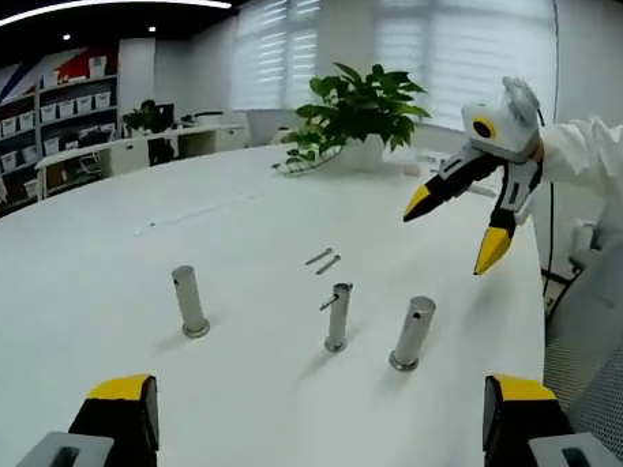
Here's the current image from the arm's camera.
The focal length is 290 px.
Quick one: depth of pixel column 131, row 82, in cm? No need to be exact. 392 cm
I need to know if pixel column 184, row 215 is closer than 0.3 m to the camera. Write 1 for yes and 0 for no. 0
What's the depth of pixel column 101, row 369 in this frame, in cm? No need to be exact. 18 cm
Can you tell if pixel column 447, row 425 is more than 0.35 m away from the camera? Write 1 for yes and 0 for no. 0
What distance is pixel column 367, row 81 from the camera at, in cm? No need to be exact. 82 cm
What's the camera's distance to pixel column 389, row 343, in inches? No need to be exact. 9 in
